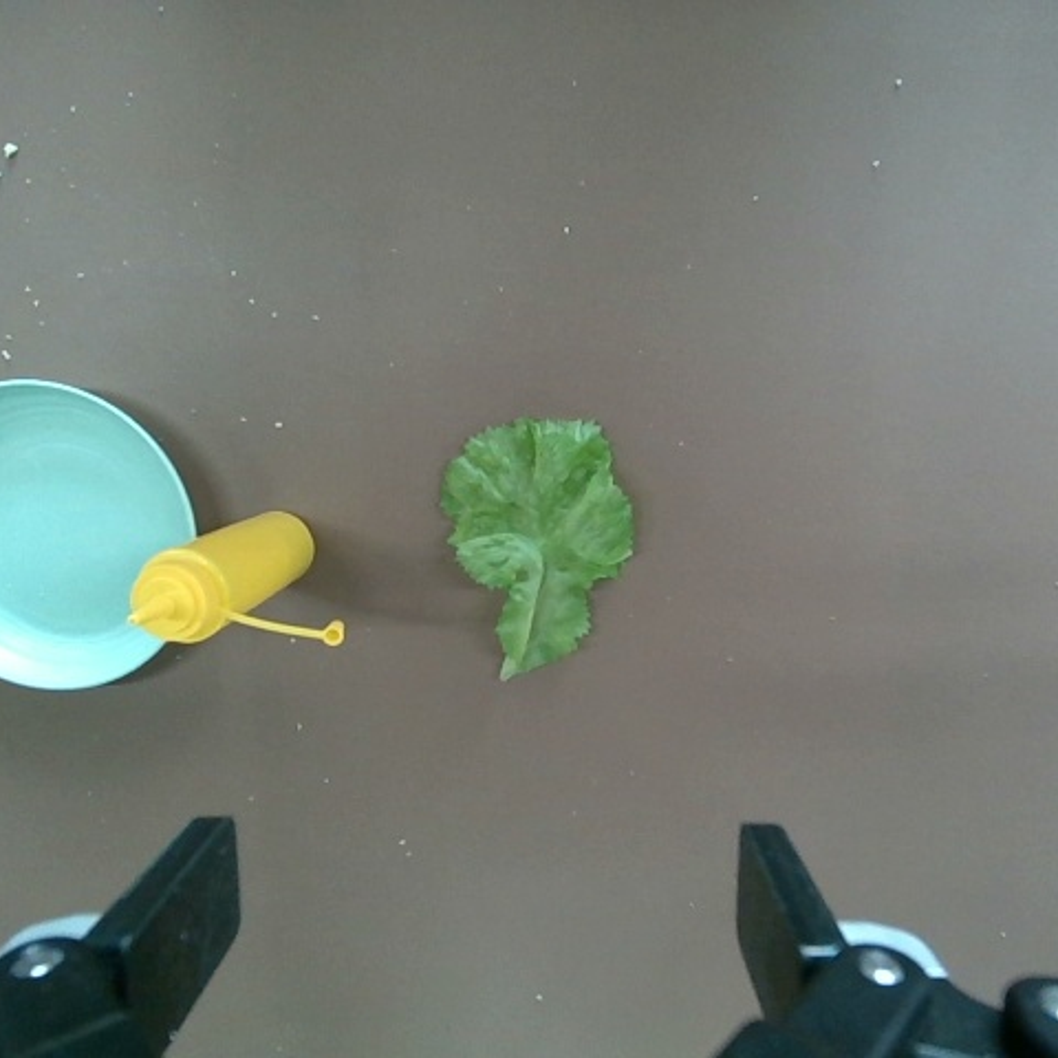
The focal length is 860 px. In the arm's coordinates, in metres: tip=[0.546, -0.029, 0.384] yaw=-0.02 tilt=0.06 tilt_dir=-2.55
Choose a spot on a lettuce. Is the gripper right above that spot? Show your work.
Lettuce: at (534, 501)
Spot straight below the gripper: (557, 539)
Gap right in the picture: about -0.013 m
Gap up in the picture: about 0.024 m
Picture right, in the arm's axes = (cos(yaw), sin(yaw)) = (cos(-0.02), sin(-0.02)) = (1.000, -0.020)
Picture up, in the arm's axes = (-sin(yaw), cos(yaw)) = (0.020, 1.000)
Move = gap right * picture right + gap up * picture up = -0.013 * (1.000, -0.020) + 0.024 * (0.020, 1.000) = (-0.013, 0.024) m
Target = tip + move = (0.546, -0.029) + (-0.013, 0.024) = (0.533, -0.005) m
Length of the move = sqrt((-0.013)^2 + 0.024^2) = 0.027 m
Lined up (within 0.02 m)? 0.027 >= 0.02, so no
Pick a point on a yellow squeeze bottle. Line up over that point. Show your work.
Yellow squeeze bottle: at (201, 585)
Spot straight below the gripper: (557, 539)
Gap right in the picture: about -0.165 m
Gap up in the picture: about 0.000 m
Picture right, in the arm's axes = (cos(yaw), sin(yaw)) = (cos(-0.02), sin(-0.02)) = (1.000, -0.020)
Picture up, in the arm's axes = (-sin(yaw), cos(yaw)) = (0.020, 1.000)
Move = gap right * picture right + gap up * picture up = -0.165 * (1.000, -0.020) + 0.000 * (0.020, 1.000) = (-0.165, 0.003) m
Target = tip + move = (0.546, -0.029) + (-0.165, 0.003) = (0.381, -0.026) m
Length of the move = sqrt((-0.165)^2 + 0.003^2) = 0.165 m
Lined up to begin with (within 0.02 m)? 0.165 >= 0.02, so no
